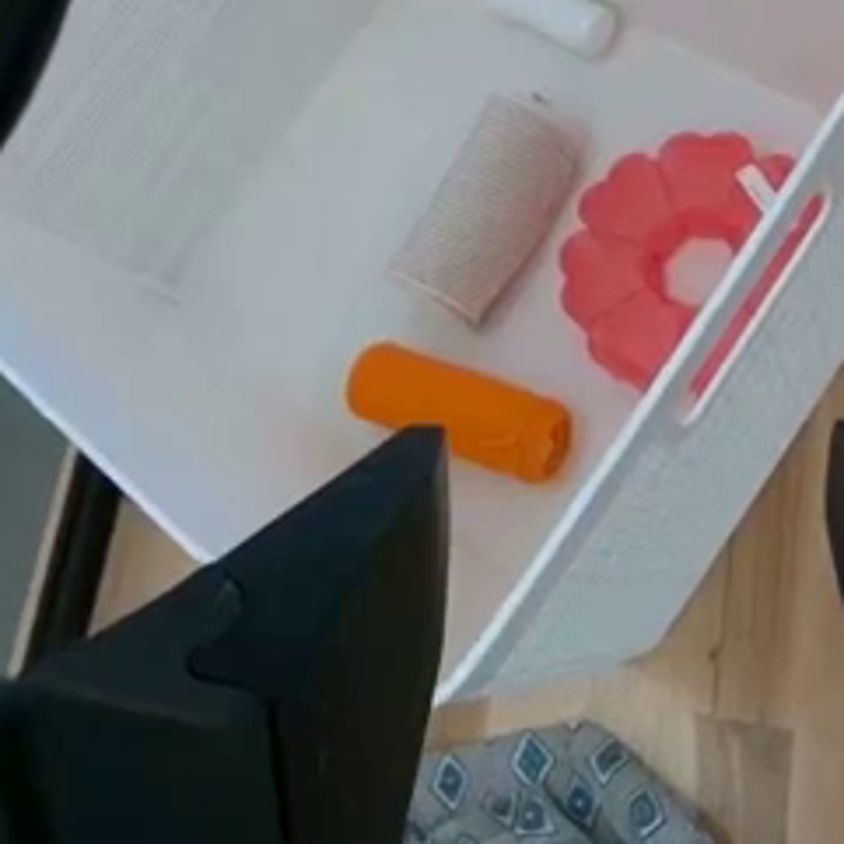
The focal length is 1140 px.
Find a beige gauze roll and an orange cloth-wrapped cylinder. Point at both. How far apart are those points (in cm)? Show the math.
Beige gauze roll: pixel (485, 225), depth ≈ 53.6 cm
Orange cloth-wrapped cylinder: pixel (509, 429), depth ≈ 50.4 cm
Difference in the image plane ≈ 9.2 cm
Depth difference = 53.6 - 50.4 = 3.2 cm
Total distance = sqrt(difference in the image plane^2 + depth difference^2) = sqrt(9.2^2 + 3.2^2) = 9.7 cm
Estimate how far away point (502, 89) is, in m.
0.594
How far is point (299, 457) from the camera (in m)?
0.552
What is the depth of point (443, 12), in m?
0.625
